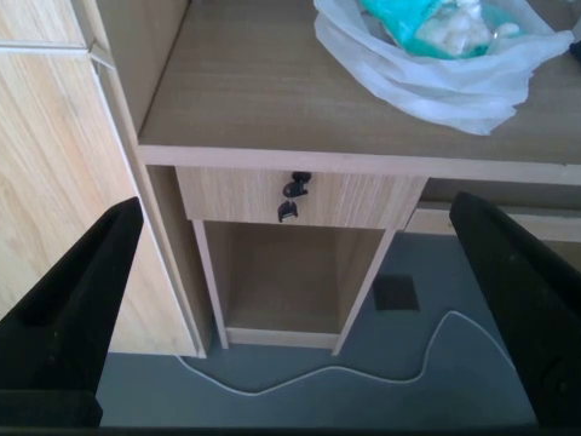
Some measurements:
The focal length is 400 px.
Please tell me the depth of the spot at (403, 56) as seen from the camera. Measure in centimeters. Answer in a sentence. Relative to the camera, the spot at (403, 56) sits at a depth of 42 centimeters.
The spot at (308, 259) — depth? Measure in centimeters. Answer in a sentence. The spot at (308, 259) lies at roughly 105 centimeters from the camera.
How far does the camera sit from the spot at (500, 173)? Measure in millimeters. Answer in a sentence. The camera is separated from the spot at (500, 173) by 441 millimeters.
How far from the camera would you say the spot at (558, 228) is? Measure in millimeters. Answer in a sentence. The spot at (558, 228) sits 537 millimeters from the camera.
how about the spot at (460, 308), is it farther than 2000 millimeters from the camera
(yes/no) no
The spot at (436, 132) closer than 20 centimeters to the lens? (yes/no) no
